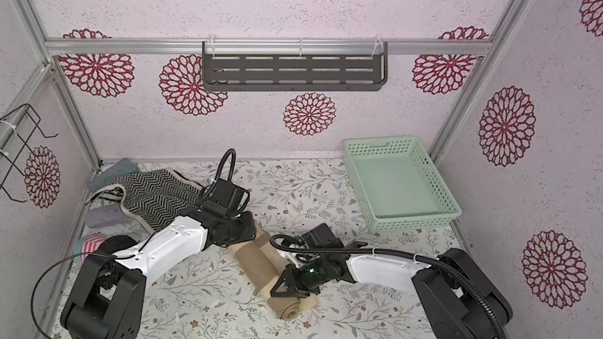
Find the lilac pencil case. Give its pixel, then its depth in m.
(100, 216), 1.106 m
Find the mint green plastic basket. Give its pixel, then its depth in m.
(397, 185), 1.176 m
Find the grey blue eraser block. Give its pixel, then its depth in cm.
(125, 167), 118.6 cm
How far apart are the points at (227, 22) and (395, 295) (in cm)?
83.4
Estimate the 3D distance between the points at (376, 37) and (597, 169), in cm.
55.7
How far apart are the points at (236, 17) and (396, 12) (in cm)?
40.9
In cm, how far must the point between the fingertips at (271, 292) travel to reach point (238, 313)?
10.2
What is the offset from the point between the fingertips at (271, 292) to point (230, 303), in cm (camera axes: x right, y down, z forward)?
-10.5, 3.6, 2.7
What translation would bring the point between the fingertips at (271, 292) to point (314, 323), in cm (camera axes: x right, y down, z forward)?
10.7, 7.6, -0.2
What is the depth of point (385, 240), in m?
1.041
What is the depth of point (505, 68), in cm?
95.0
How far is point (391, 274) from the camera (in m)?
0.593
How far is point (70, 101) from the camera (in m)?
1.062
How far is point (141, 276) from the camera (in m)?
0.484
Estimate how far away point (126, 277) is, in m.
0.477
